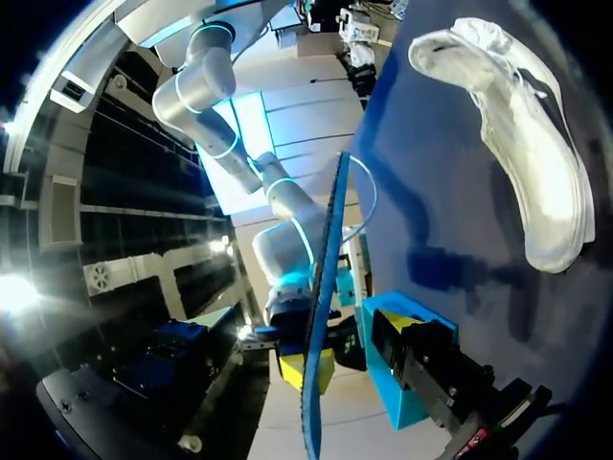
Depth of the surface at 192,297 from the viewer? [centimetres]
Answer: 395.8 centimetres
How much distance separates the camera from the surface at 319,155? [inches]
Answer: 84.4 inches
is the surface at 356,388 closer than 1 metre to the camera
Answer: No
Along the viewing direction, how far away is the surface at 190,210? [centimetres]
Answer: 439.8 centimetres
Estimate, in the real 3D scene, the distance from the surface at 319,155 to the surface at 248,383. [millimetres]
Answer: 5631 millimetres
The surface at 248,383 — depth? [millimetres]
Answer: 4270 millimetres
